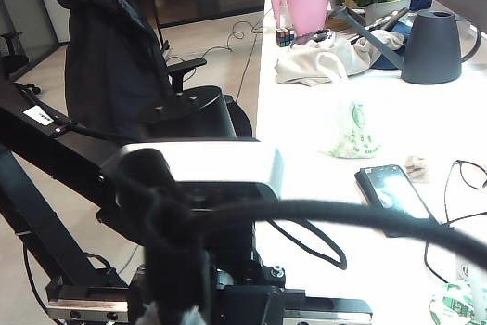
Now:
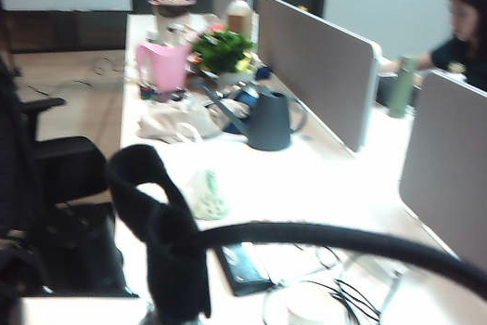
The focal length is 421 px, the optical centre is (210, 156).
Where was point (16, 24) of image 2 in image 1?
[163, 1]
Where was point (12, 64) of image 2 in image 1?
[161, 38]
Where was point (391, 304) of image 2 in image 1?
out of view
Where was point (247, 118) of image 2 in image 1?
[402, 49]
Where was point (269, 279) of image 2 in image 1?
[432, 220]
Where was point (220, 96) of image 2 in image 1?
[368, 29]
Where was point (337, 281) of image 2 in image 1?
out of view
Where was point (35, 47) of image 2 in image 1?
[181, 20]
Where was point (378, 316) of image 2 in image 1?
out of view
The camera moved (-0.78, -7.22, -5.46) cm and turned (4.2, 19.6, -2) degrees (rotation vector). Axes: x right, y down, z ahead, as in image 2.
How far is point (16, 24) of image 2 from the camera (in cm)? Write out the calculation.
Same point in image 1: (163, 1)
Lens distortion: small
With the camera's turn undone = (163, 1) rotated by (-4.2, -19.6, 2) degrees = (14, 17)
Disparity in y = 17 - 24 = -7 px, too small to triangulate
Estimated depth ≈ 447.5 cm
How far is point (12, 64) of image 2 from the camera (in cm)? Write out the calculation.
Same point in image 1: (161, 38)
Lens distortion: small
With the camera's turn undone = (161, 38) rotated by (-4.2, -19.6, 2) degrees = (9, 56)
Disparity in y = 56 - 64 = -8 px, too small to triangulate
Estimated depth ≈ 451.9 cm
